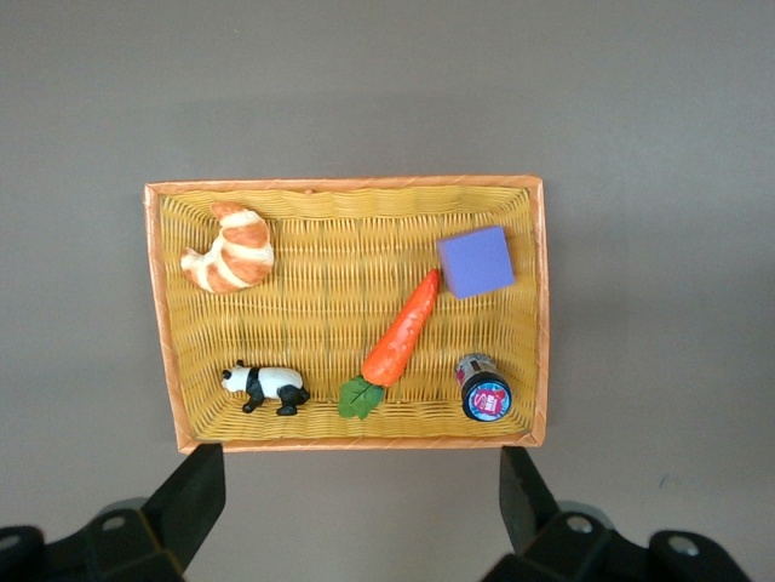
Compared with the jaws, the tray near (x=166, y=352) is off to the left.
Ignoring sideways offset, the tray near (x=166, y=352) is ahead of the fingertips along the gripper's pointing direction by 314 mm.
